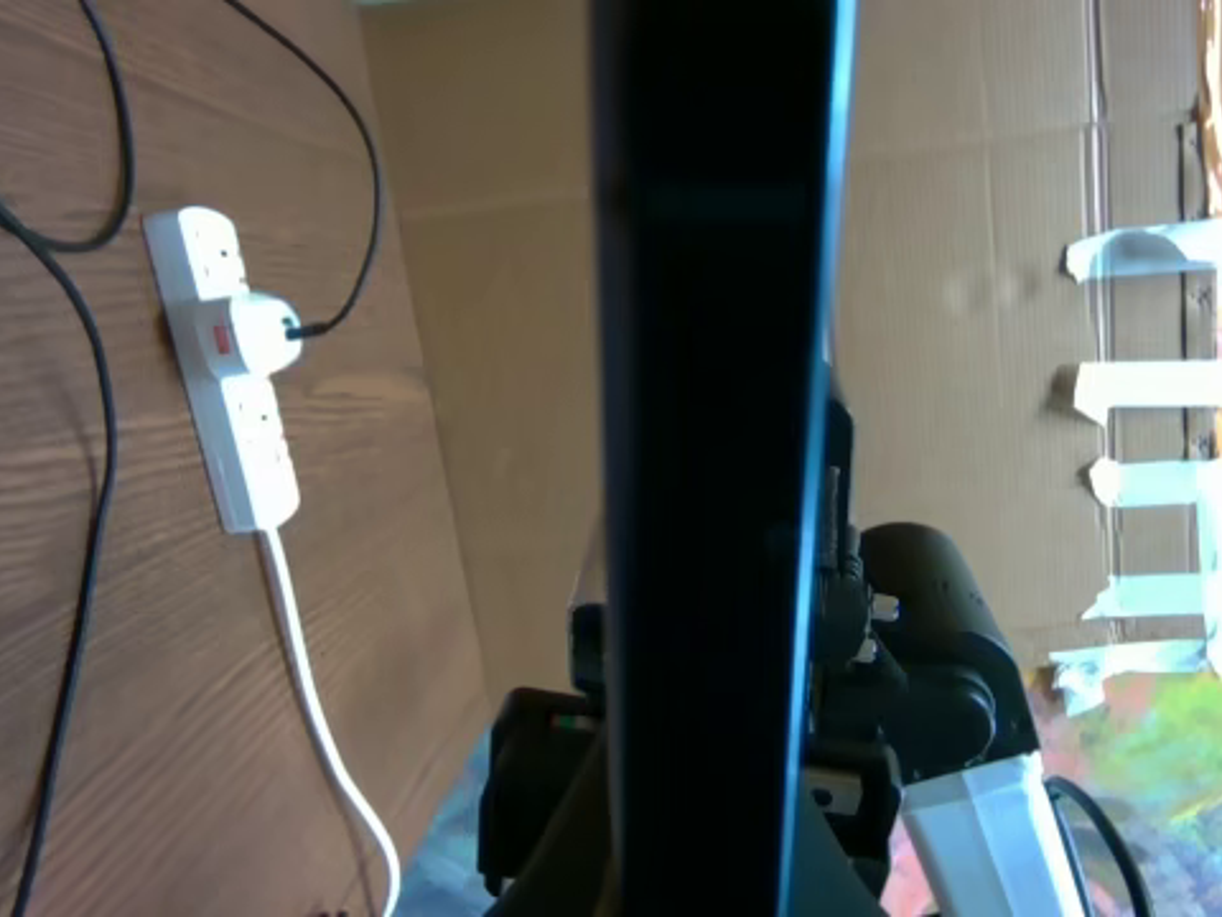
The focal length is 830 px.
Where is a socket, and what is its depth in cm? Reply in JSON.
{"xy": [230, 322], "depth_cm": 49.2}
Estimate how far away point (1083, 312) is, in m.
0.901
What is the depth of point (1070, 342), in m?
0.908
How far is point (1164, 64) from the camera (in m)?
0.850
